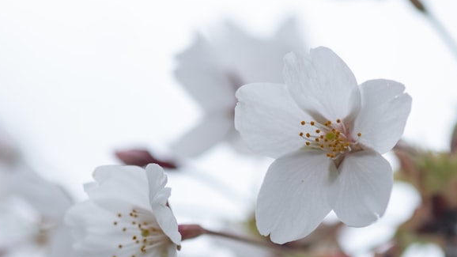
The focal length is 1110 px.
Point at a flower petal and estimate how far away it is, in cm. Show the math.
Position in the image: (294, 195)
Endpoints: (271, 239), (319, 149)
Apparent size = √((319 − 271)² + (239 − 149)²) = 102 px
Real size ≈ 1.8 cm
Depth = focal length × real size / apparent size = 1110 × 1.8 / 102 = 19.6 cm
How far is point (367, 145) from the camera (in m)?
0.19
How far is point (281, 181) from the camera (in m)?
0.19
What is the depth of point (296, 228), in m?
0.19
